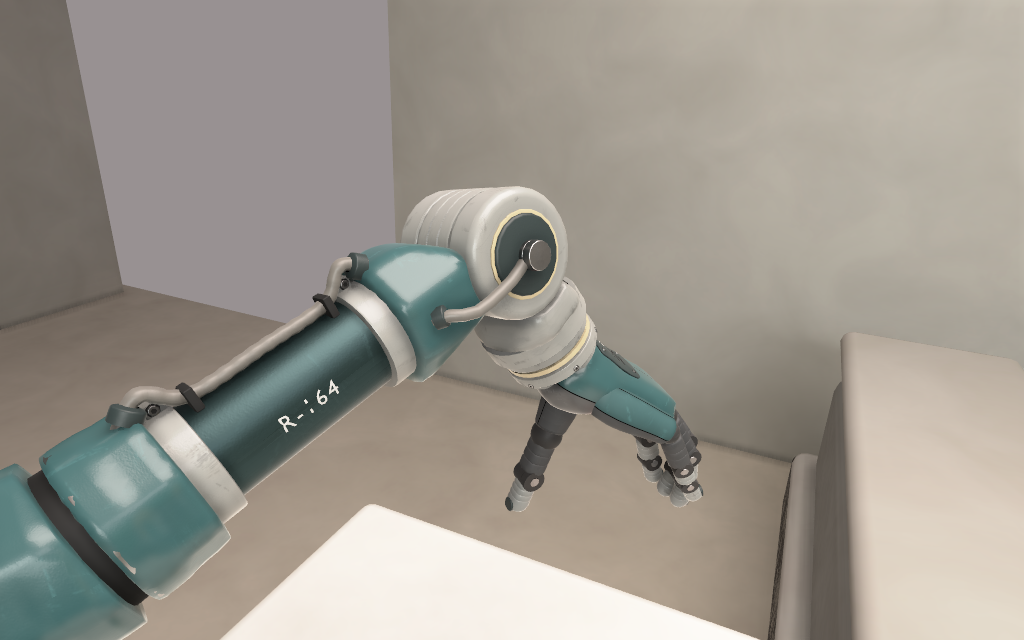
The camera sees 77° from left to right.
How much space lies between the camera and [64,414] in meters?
2.590

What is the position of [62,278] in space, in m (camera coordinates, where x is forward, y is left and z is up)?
(3.583, 2.498, 0.231)

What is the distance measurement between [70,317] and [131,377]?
0.980m

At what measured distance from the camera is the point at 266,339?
0.273 metres

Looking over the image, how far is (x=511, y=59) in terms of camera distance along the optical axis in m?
2.391

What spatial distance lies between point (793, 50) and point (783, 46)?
33mm

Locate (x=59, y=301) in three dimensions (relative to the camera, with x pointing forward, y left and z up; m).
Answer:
(3.591, 2.521, 0.103)

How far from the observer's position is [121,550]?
0.222m

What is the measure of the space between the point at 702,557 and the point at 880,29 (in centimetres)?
165.4

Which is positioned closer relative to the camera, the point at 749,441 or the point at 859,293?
the point at 859,293

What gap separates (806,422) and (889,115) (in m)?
1.079

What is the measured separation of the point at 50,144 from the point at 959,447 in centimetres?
410.7

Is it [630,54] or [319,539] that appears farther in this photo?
[630,54]

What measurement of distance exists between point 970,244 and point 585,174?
4.105ft

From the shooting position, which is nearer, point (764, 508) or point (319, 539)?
point (319, 539)

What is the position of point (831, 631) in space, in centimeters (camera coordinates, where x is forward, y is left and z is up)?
(108.9, -54.0, -52.6)

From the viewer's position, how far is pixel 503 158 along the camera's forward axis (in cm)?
253.2

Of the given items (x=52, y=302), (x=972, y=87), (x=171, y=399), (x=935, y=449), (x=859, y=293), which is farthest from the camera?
(x=52, y=302)

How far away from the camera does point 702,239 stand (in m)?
2.309

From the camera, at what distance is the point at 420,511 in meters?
2.104

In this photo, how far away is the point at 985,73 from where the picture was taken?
1828 millimetres

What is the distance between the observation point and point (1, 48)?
3123 mm

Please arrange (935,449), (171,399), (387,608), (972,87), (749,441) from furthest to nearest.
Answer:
(749,441)
(972,87)
(935,449)
(387,608)
(171,399)
